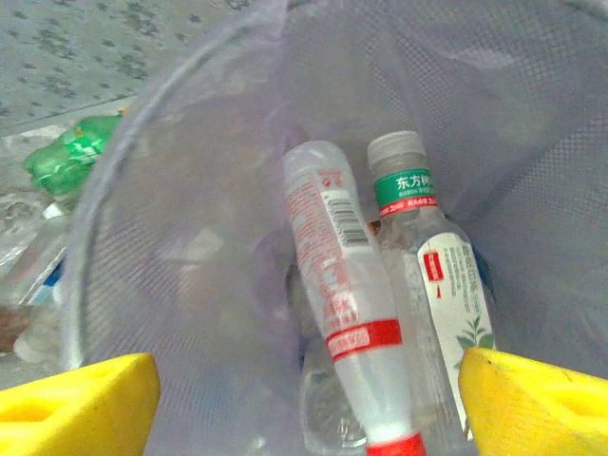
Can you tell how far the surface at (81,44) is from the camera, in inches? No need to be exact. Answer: 18 in
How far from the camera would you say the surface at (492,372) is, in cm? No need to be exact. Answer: 8 cm
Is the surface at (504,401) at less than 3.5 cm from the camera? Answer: no
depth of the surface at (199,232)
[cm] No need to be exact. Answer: 22 cm
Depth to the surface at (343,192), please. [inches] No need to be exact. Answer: 9 in
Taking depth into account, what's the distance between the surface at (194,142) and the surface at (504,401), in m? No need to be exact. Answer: 0.17 m
